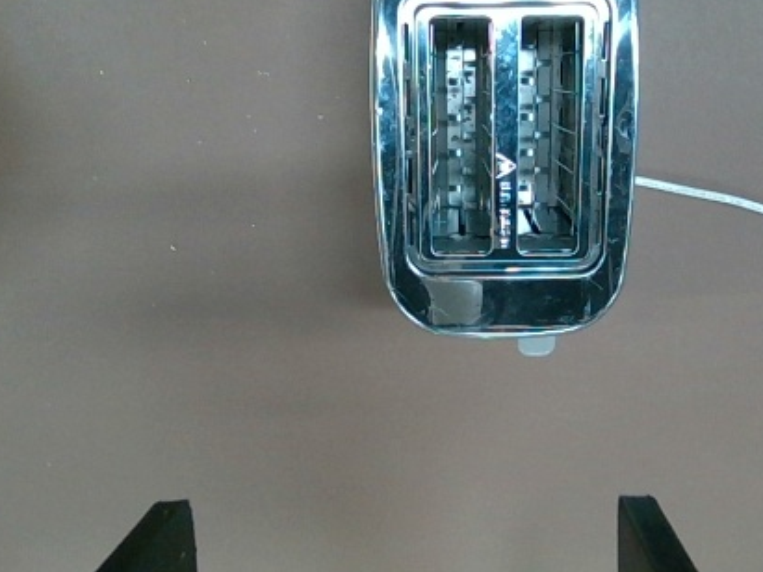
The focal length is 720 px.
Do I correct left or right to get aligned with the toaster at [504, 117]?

right

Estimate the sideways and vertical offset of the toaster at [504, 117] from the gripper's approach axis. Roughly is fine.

4cm to the right, 11cm up

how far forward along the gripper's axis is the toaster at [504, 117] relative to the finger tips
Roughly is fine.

about 26cm

